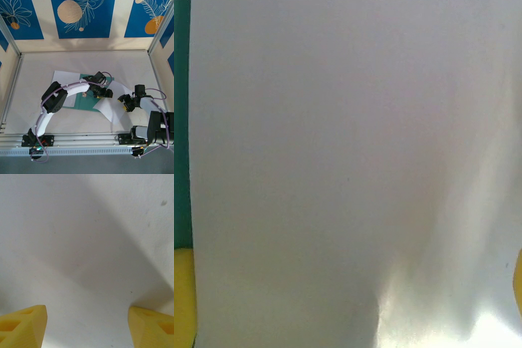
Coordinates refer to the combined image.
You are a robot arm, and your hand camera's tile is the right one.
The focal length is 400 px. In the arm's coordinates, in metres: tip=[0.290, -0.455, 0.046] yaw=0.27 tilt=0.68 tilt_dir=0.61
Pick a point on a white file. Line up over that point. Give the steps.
White file: at (382, 101)
Spot straight below the gripper: (309, 230)
Gap right in the picture ~ 0.025 m
Gap up in the picture ~ 0.034 m
Picture right, in the arm's axes = (cos(yaw), sin(yaw)) = (cos(0.27), sin(0.27)) = (0.964, 0.267)
Picture up, in the arm's axes = (-sin(yaw), cos(yaw)) = (-0.267, 0.964)
Move = gap right * picture right + gap up * picture up = 0.025 * (0.964, 0.267) + 0.034 * (-0.267, 0.964) = (0.015, 0.039) m
Goal = tip + move = (0.290, -0.455) + (0.015, 0.039) = (0.305, -0.416) m
Length of the move = sqrt(0.015**2 + 0.039**2) = 0.042 m
Lined up already (within 0.02 m)? 0.042 >= 0.02, so no
